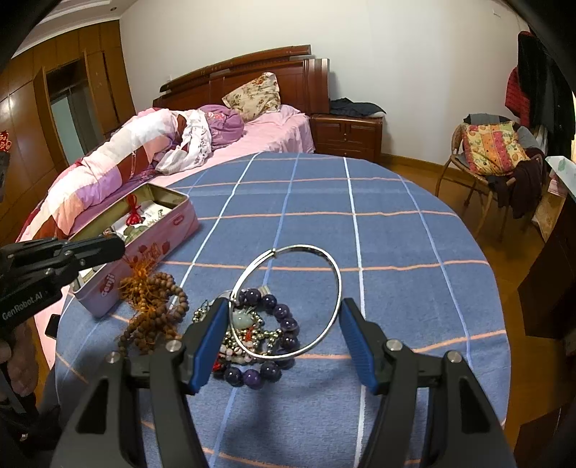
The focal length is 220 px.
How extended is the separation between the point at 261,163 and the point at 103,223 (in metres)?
0.311

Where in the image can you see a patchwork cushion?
(491, 148)

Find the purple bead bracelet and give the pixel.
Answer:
(289, 342)

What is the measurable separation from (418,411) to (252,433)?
0.377 feet

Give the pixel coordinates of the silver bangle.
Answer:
[288,302]

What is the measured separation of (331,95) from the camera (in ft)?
5.030

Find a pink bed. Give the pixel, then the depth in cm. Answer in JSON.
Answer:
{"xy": [273, 136], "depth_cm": 111.0}

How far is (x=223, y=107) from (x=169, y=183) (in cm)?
70.1

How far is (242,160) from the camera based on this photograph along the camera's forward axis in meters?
0.423

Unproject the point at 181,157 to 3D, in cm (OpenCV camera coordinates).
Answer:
(-44.6, -39.8, 87.0)

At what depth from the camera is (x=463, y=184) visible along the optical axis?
96.8 cm

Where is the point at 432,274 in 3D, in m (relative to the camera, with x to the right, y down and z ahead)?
(0.150, 0.028, 0.179)

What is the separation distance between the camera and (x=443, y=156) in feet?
4.761

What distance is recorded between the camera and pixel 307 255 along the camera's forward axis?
22.9cm

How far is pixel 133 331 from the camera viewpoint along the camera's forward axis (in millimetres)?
165

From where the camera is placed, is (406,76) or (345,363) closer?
(345,363)

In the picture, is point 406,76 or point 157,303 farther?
point 406,76

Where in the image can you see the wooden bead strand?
(154, 305)

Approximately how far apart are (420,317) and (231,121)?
1.257m

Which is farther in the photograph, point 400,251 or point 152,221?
point 152,221

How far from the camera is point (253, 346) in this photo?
5.88 inches

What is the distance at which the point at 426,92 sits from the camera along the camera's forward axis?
116.1cm
